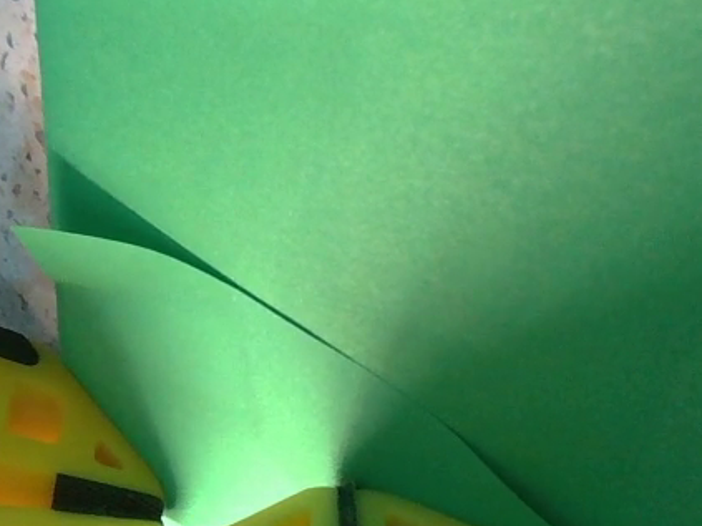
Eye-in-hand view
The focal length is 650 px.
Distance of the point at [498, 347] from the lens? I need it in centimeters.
6.8

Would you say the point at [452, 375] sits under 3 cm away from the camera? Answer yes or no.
No.

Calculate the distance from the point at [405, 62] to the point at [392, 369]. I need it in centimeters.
3.6

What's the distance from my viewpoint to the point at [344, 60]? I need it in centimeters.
6.5

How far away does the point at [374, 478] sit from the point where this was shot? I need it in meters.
0.087

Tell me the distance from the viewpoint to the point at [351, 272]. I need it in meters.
0.075

